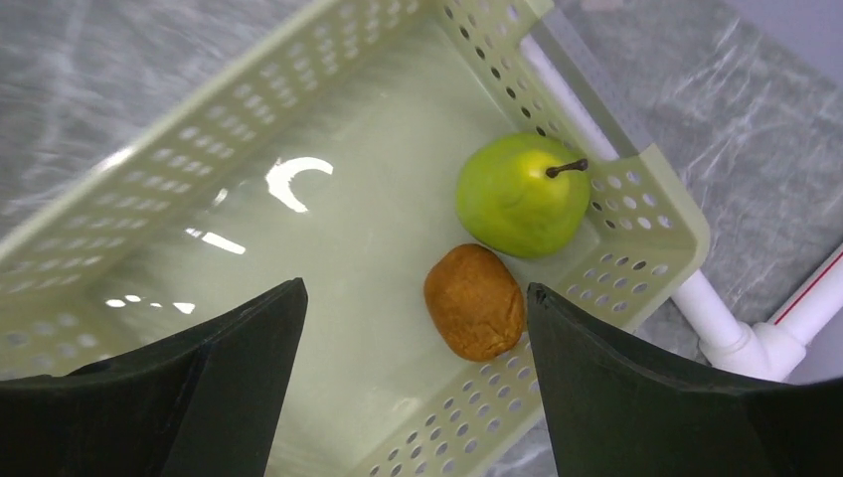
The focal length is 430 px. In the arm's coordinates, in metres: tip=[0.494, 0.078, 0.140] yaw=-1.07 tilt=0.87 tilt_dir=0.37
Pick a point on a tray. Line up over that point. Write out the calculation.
Tray: pixel (358, 104)
Going straight down, the gripper lands at: (391, 263)
Offset right in the image ≈ -0.021 m
Offset up in the image ≈ 0.098 m
Image right, in the arm's axes = (cos(yaw), sin(yaw)) = (cos(-1.07), sin(-1.07)) = (0.480, -0.877)
Image up, in the arm's axes = (-sin(yaw), cos(yaw)) = (0.877, 0.480)
Move = offset right * image right + offset up * image up = -0.021 * (0.480, -0.877) + 0.098 * (0.877, 0.480) = (0.076, 0.065) m
Goal = tip + move = (0.494, 0.078) + (0.076, 0.065) = (0.570, 0.143) m
Distance to move = sqrt(0.076^2 + 0.065^2) = 0.100 m
Lined up to begin with (within 0.02 m)? 0.100 >= 0.02, so no
